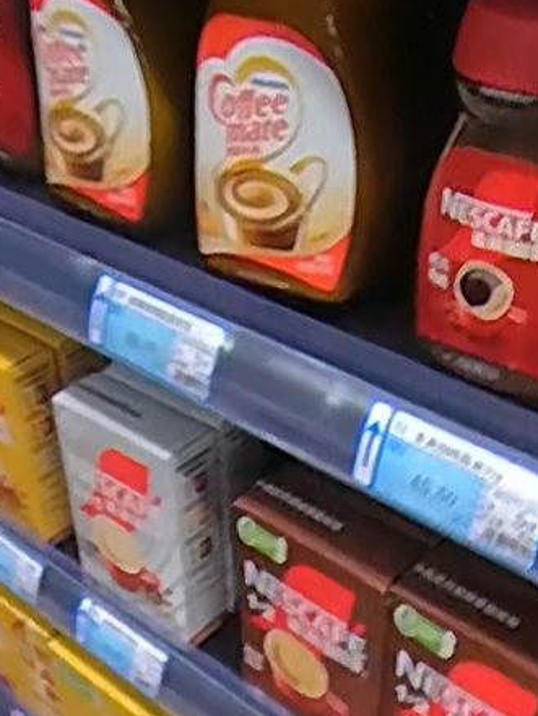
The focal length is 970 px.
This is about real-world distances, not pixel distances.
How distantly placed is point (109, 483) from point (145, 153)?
0.215m

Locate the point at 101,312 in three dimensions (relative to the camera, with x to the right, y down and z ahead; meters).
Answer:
(-0.081, -0.022, 0.474)

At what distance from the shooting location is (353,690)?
0.502m

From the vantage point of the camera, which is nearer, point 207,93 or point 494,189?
point 494,189

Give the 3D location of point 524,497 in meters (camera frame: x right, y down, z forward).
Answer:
(0.092, 0.050, 0.343)

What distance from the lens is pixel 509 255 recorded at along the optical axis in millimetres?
336

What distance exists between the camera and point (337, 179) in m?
0.388

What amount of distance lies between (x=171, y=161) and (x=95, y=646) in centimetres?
36.5

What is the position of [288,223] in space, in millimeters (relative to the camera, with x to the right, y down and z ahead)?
(8, -55, 398)

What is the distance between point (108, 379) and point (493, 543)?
0.989 feet

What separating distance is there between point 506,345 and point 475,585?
14.5 centimetres

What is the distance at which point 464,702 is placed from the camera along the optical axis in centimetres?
44.5

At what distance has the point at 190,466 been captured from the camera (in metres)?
0.545

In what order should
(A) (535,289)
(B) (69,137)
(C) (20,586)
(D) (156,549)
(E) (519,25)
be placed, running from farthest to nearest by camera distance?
(C) (20,586)
(D) (156,549)
(B) (69,137)
(A) (535,289)
(E) (519,25)

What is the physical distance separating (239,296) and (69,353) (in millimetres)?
225

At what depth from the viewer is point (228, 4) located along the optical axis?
38.2 cm

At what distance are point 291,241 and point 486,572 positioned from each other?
179mm

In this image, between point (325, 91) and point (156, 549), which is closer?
point (325, 91)

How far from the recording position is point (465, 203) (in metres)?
0.339

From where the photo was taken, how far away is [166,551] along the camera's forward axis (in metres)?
0.574

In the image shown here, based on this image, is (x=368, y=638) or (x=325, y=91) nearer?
(x=325, y=91)

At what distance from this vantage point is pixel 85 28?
0.429 m

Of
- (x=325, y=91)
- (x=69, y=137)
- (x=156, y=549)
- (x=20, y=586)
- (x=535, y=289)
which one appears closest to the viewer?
(x=535, y=289)
